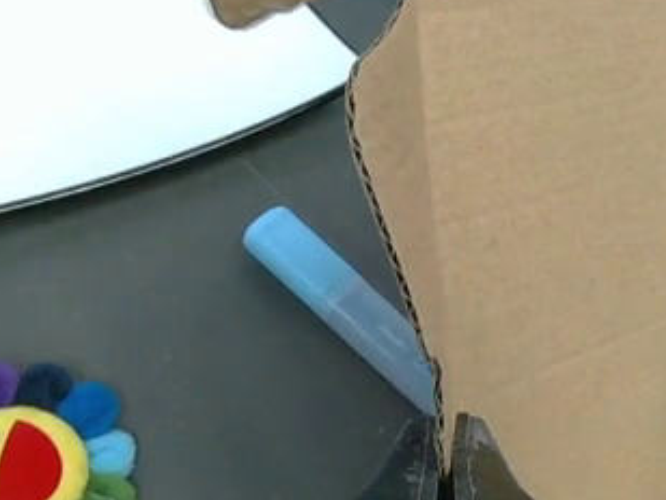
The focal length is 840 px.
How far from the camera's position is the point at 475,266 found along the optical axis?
0.168 metres

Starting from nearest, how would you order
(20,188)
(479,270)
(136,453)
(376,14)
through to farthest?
(479,270), (136,453), (20,188), (376,14)

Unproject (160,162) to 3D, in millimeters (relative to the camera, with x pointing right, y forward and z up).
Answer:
(-65, 341, 33)

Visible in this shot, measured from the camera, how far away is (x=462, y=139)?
0.162 meters

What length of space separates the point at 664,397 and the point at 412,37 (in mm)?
114

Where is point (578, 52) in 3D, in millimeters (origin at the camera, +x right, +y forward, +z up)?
(51, 173, 41)

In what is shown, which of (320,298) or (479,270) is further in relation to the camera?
(320,298)

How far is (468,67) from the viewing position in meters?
0.160

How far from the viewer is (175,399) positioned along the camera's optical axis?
301 mm

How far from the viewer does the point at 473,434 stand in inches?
5.18

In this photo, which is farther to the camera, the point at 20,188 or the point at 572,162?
the point at 20,188

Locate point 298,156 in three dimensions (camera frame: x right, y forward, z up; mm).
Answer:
(-14, 377, 40)

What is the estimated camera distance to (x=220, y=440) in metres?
0.297

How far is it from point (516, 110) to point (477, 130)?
0.010 m

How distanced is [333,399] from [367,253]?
7.0 cm

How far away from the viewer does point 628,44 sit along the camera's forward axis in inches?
7.07

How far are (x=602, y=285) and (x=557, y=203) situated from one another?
25 mm

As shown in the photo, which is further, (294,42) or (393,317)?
(294,42)

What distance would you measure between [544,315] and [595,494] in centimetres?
5.1

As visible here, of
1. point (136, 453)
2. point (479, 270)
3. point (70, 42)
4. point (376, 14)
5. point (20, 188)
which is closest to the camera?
point (479, 270)

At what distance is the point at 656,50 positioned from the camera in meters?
0.184

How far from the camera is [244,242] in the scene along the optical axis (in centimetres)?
33.4

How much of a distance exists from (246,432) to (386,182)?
17.2 centimetres
